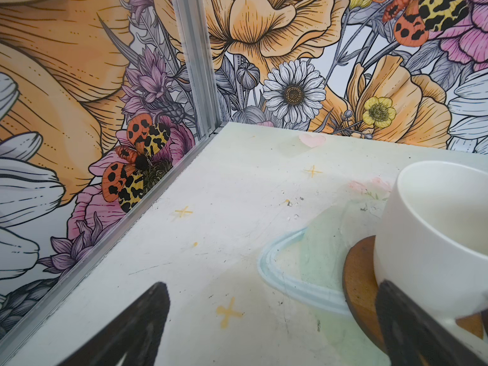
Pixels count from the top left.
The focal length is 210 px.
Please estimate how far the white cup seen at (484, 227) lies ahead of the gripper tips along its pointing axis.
Roughly 5.5 cm.

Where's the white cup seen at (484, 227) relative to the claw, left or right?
That's right.

